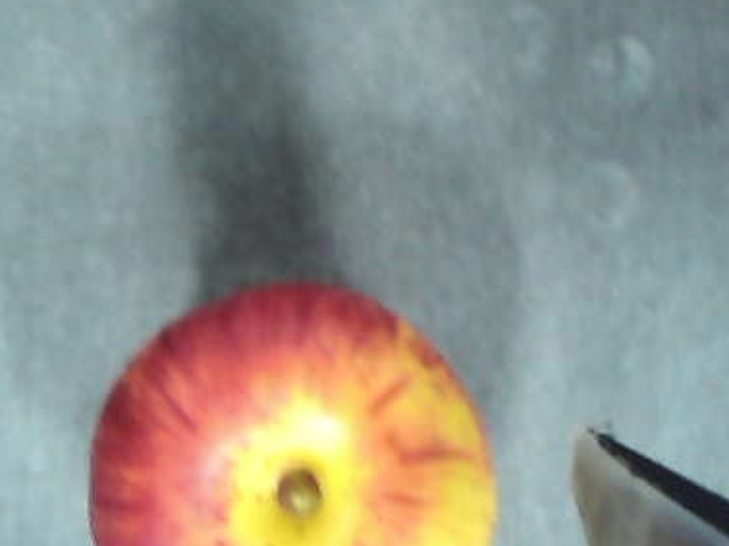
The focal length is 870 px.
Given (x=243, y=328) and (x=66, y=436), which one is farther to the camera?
(x=66, y=436)

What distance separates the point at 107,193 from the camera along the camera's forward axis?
0.666ft

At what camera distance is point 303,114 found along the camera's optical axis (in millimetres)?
202

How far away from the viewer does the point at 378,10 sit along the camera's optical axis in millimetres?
201

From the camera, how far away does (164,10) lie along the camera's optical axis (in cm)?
20.2

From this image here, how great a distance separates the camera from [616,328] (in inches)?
7.92

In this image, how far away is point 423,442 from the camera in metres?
0.146

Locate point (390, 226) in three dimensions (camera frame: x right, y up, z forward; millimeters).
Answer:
(6, 11, 202)

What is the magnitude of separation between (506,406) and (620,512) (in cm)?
8.0

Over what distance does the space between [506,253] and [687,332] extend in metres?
0.043

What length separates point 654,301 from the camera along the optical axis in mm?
201

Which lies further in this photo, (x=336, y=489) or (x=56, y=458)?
(x=56, y=458)

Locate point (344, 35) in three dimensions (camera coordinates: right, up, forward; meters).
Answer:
(-0.005, 0.055, 0.201)

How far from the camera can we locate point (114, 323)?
20.4 centimetres

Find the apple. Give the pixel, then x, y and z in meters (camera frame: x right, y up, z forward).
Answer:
(292, 489), at (-0.012, -0.036, 0.144)

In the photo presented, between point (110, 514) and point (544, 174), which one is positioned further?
point (544, 174)

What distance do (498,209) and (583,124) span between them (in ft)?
0.086
